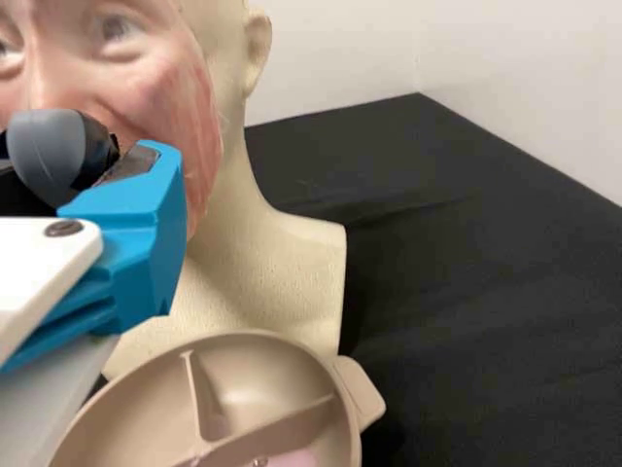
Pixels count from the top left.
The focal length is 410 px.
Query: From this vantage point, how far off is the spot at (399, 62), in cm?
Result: 92.6 cm
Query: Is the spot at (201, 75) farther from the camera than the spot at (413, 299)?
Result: No
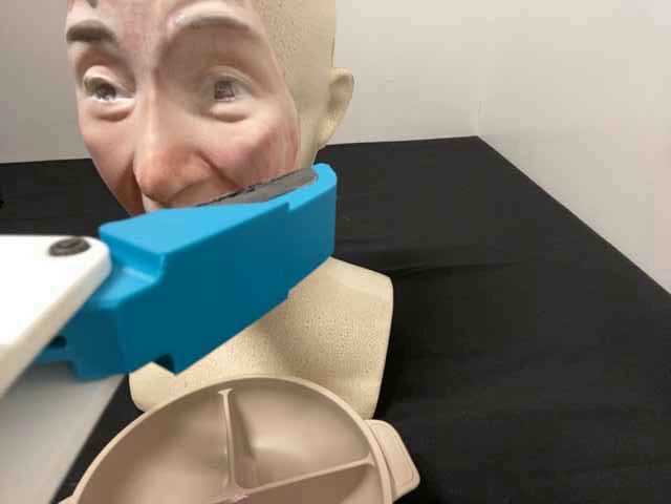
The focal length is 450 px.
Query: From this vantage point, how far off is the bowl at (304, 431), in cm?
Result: 31.9 cm
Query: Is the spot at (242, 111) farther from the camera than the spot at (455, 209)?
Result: No
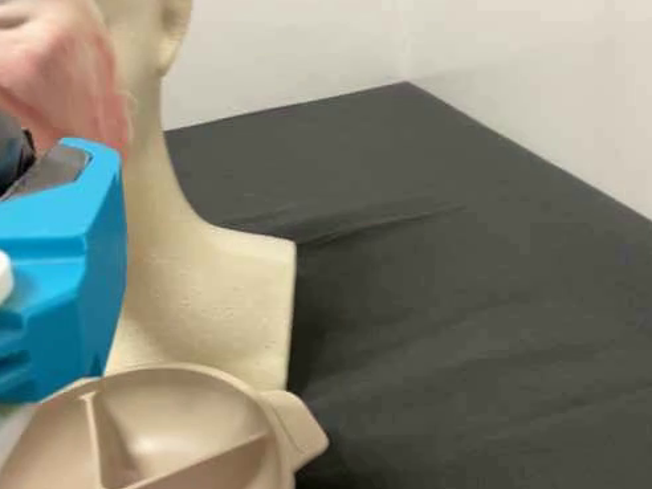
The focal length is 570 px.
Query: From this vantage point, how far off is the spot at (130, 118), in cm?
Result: 28.6 cm
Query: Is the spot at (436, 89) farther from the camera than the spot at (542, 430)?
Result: Yes
